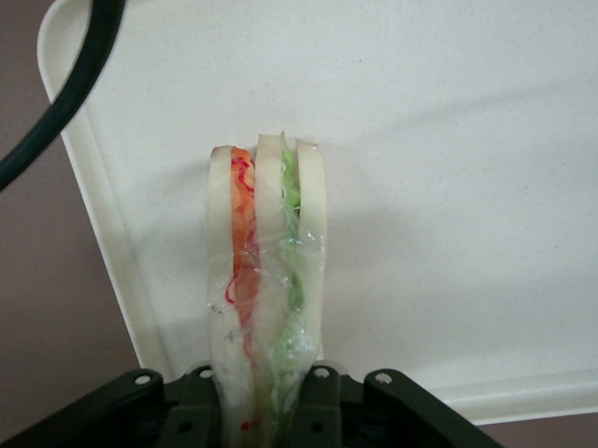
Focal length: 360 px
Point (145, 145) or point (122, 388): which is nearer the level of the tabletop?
It's point (145, 145).
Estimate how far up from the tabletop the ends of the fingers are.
The drop is 49 mm.
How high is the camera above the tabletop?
It's 195 mm up.
